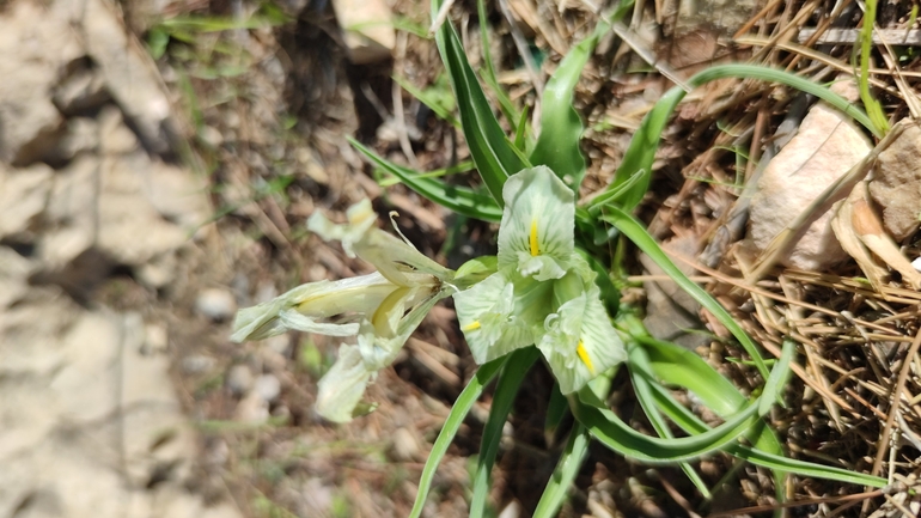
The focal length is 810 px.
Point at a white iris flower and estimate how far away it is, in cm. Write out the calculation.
Position in the image: (540, 288)
Edge pixels: (518, 174), (563, 391)
Apparent span = √((563 − 518)² + (391 − 174)²) = 222 px
True span ≈ 5.8 cm
Distance from the camera = focal length × true span / apparent span = 810 × 5.8 / 222 = 21.2 cm
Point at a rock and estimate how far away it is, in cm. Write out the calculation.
Position in the image: (805, 184)
Edge pixels: (781, 262), (833, 109)
Apparent span = √((833 − 781)² + (262 − 109)²) = 162 px
True span ≈ 4.7 cm
Distance from the camera = focal length × true span / apparent span = 810 × 4.7 / 162 = 23.5 cm
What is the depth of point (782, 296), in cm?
24.9
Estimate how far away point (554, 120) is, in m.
0.24
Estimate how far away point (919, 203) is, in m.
0.22
